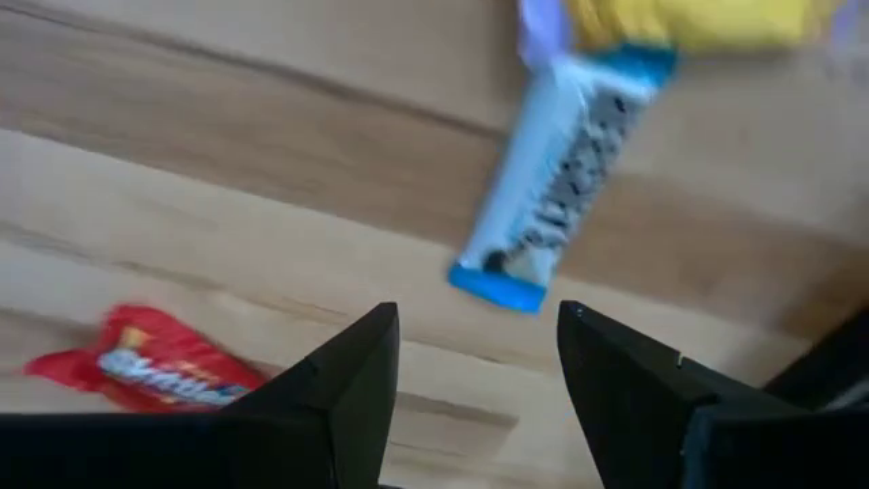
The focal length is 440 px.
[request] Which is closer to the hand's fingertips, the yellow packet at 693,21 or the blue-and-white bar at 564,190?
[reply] the blue-and-white bar
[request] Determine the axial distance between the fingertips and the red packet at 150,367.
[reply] 5.3 centimetres
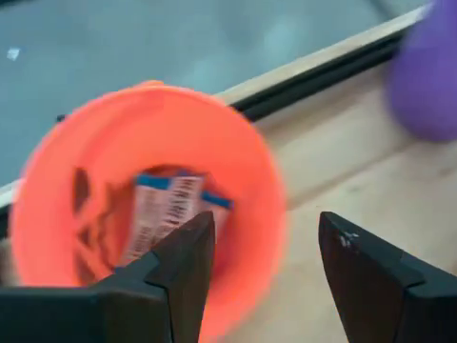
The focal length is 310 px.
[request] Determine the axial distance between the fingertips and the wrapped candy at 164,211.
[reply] 13.8 centimetres
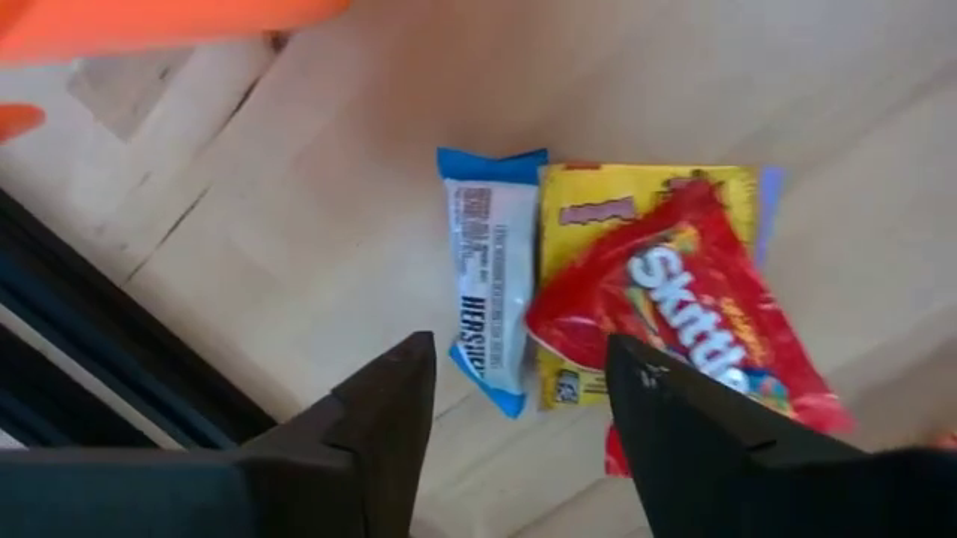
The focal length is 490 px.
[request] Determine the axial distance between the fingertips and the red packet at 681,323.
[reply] 2.9 centimetres
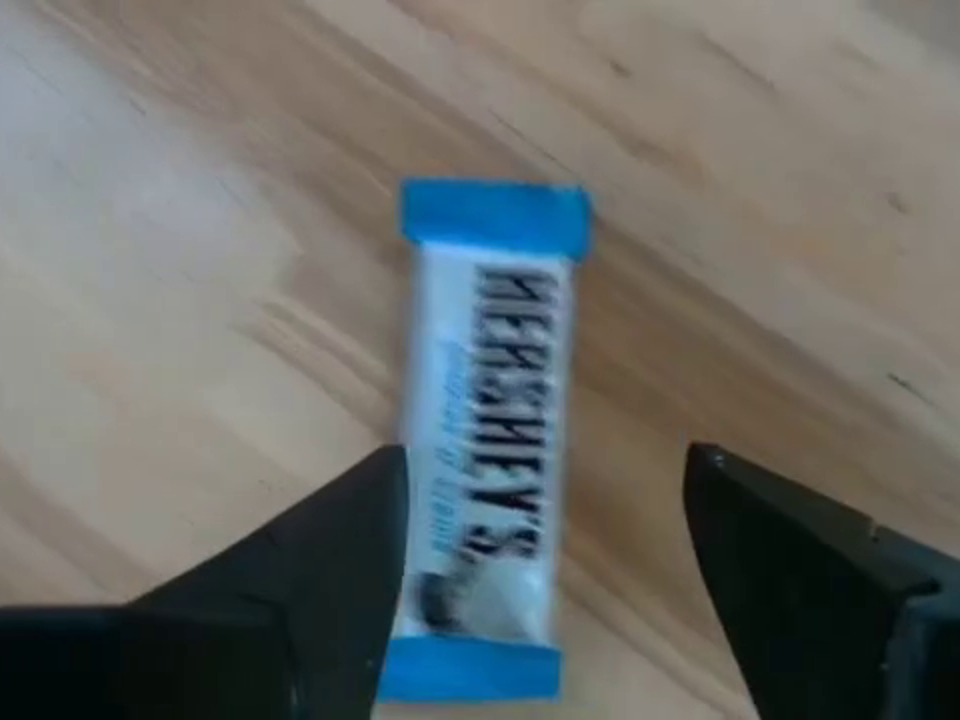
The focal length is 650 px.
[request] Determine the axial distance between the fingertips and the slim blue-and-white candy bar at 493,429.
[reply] 1.0 centimetres
